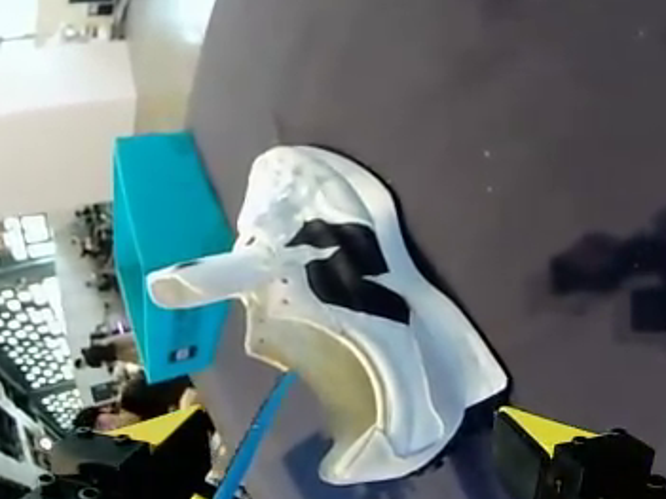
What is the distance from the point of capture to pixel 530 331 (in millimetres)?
215

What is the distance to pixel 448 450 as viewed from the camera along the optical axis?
0.279 m

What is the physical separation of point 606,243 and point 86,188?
6.674 meters

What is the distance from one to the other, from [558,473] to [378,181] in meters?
0.252

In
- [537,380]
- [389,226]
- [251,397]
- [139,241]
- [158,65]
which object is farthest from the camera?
[158,65]

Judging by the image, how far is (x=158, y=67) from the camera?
4.007 metres

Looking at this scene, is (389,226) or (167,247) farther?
(167,247)

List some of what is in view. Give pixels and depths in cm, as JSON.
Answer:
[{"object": "shoe", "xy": [353, 317], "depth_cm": 22.7}]

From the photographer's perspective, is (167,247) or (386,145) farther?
(167,247)

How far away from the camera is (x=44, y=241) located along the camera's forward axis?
20.167 ft

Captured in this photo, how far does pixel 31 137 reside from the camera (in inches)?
170.62

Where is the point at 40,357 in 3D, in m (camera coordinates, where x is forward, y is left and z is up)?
(5.965, 5.653, -1.976)

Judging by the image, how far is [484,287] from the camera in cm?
23.9

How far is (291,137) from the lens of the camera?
1.290 feet

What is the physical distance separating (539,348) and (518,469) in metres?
0.149

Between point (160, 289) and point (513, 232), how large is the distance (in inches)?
8.67

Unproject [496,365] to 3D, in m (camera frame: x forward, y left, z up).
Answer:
(0.231, -0.103, -0.073)

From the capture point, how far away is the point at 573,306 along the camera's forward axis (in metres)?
0.190
